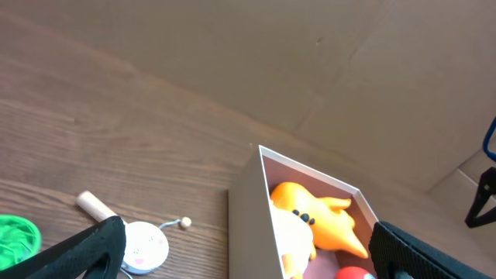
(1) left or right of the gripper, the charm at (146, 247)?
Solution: left
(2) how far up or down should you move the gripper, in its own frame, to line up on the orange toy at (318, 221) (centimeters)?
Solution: down: 17.6
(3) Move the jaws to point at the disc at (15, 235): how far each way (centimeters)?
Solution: left: 16.9, down: 7.1
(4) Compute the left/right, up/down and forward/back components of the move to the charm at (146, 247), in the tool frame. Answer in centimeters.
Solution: left: 9.7, down: 12.4, forward: 9.8
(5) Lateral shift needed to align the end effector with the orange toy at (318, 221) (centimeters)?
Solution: right: 9.4
